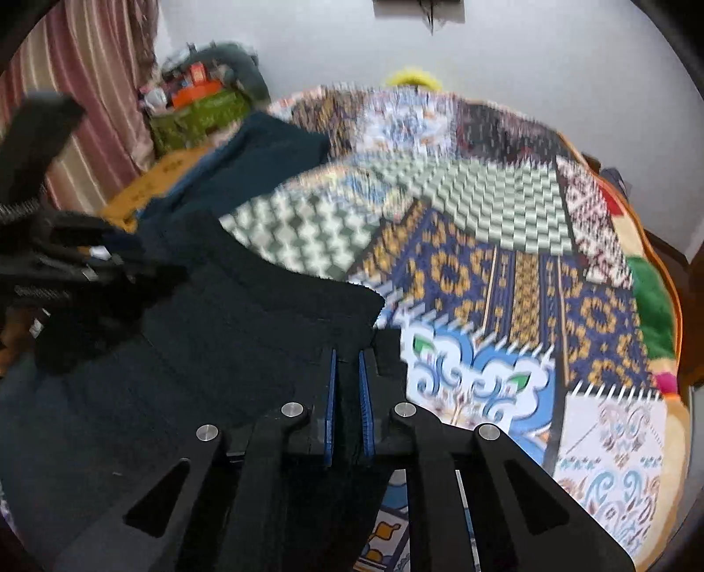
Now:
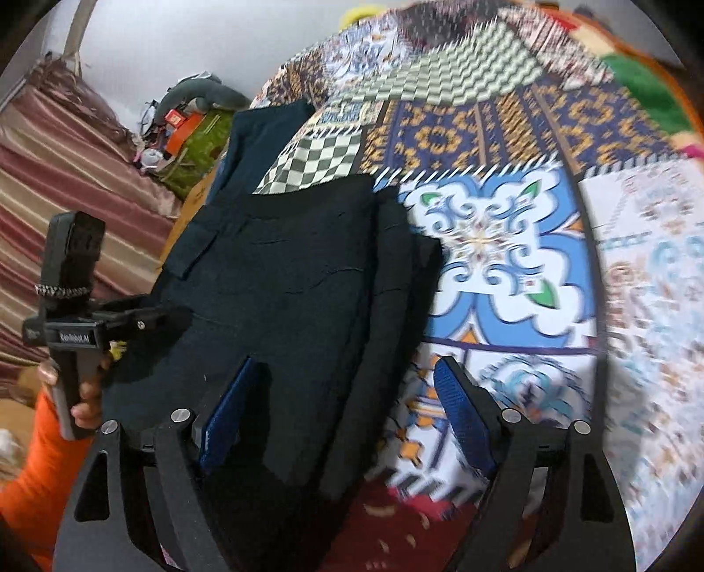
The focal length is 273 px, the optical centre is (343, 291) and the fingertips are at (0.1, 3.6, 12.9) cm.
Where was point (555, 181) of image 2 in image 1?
[544, 382]
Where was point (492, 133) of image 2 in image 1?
[502, 293]
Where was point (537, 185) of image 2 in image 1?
[526, 379]
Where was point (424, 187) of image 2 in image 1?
[420, 327]
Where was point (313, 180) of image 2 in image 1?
[304, 249]
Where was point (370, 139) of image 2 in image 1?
[385, 238]
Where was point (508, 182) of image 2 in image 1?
[499, 359]
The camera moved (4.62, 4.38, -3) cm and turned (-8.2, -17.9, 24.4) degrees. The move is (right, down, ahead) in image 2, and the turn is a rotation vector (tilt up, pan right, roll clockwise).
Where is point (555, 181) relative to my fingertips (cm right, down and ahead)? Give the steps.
Match in image 1: (544, 382)
Lens distortion: too large to triangulate
Depth by eye ≈ 12.0 cm
Right of the camera ≈ 13.1 cm
Down from the camera ≈ -6.8 cm
From the fingertips = (right, down, depth) - fingertips = (13.1, -6.8, 12.0) - (0.1, 3.6, 12.9) = (13.0, -10.4, -0.9) cm
Between the fingers? no
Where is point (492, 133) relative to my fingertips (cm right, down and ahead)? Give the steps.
Match in image 1: (502, 293)
Lens distortion: too large to triangulate
Depth by eye ≈ 18.2 cm
Right of the camera ≈ 12.9 cm
Down from the camera ≈ -13.8 cm
From the fingertips = (right, down, depth) - fingertips = (12.9, -13.8, 18.2) - (0.1, 3.6, 12.9) = (12.8, -17.4, 5.3) cm
Between the fingers? no
